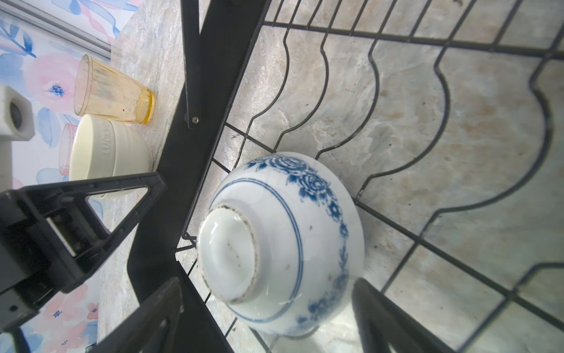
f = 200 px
Q1. Depth to the yellow tumbler near (112,91), please. Measure in centimetres.
A1. ~29.3cm

Q2. Estimate how far from the lens the cream bowl near (109,153) is. Measure in centimetres.
A2. ~26.2cm

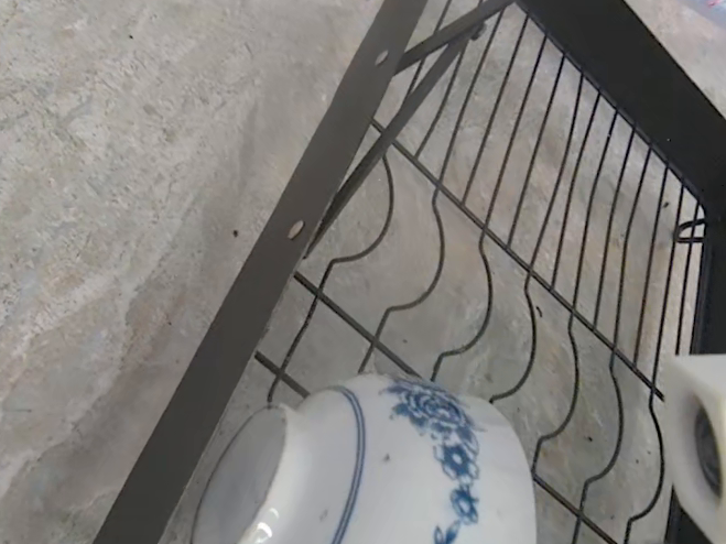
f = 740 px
Q3. Depth to the spot at pixel (183,88), please. Measure in centimetres.
A3. ~32.4cm

Q4. Estimate how far from the lens the spot at pixel (67,536) is. Measure in centimetres.
A4. ~26.5cm

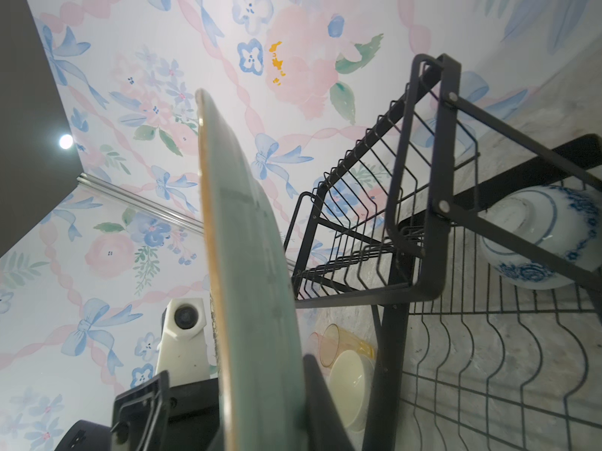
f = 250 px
Q5. Depth to the spot at pixel (282,426), please. Measure in centimetres.
A5. ~6.5cm

Q6. Estimate how far from the lens the spot at pixel (554,56) is. Measure in centimetres.
A6. ~41.7cm

